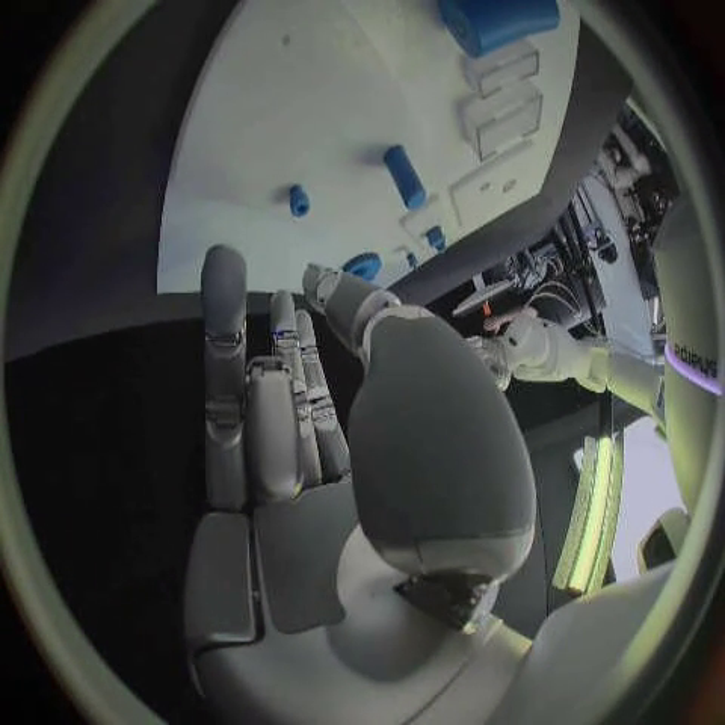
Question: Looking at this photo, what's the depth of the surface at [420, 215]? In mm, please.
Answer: 210 mm

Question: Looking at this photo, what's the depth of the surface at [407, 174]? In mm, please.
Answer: 111 mm

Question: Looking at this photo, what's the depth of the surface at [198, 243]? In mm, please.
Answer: 121 mm

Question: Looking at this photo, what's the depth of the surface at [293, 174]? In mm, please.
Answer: 112 mm

